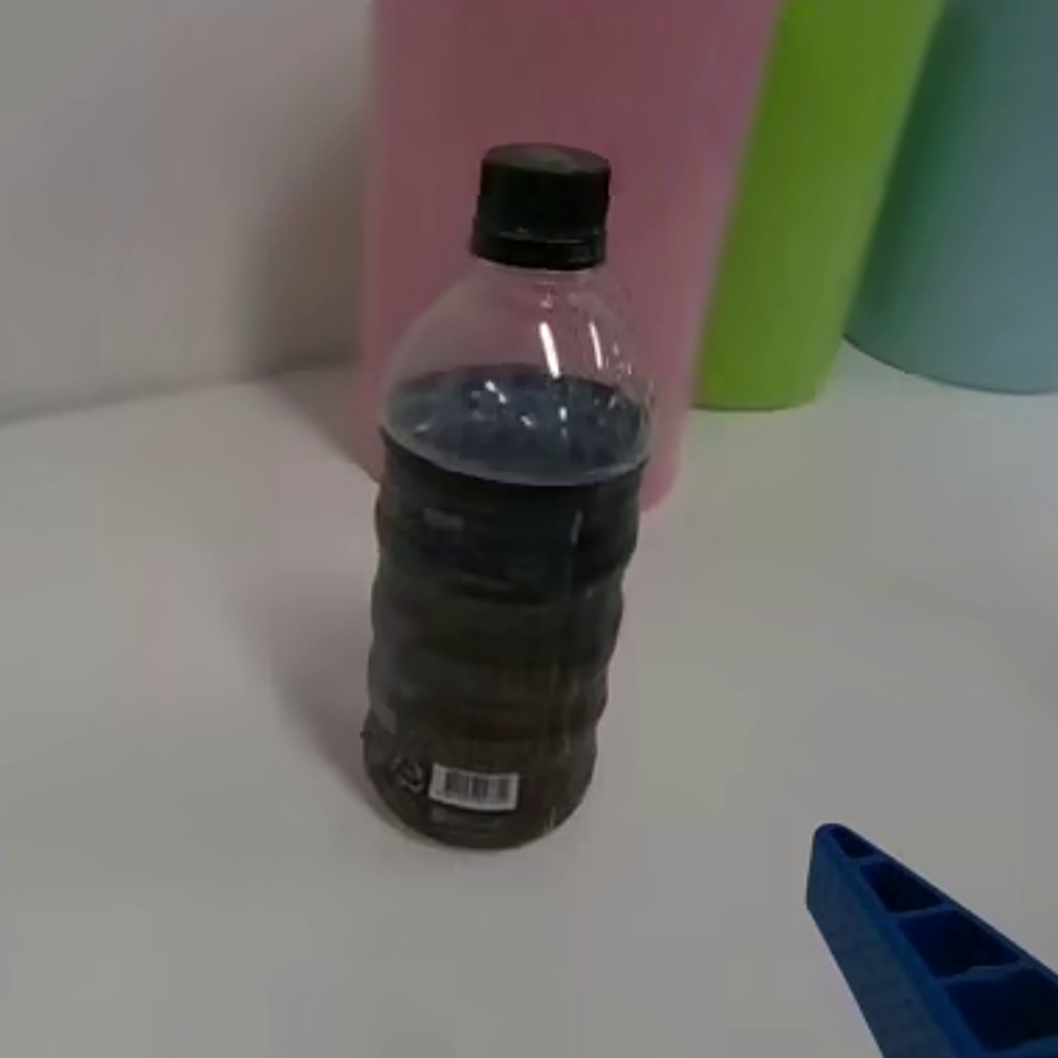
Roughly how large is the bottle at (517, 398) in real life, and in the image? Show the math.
Real span ≈ 19.0 cm
Opposite edges: (490, 846), (533, 146)
Apparent span = √((533 − 490)² + (846 − 146)²) = 701 px
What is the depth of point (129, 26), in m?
0.475
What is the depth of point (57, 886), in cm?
30.2
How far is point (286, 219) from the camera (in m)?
0.554
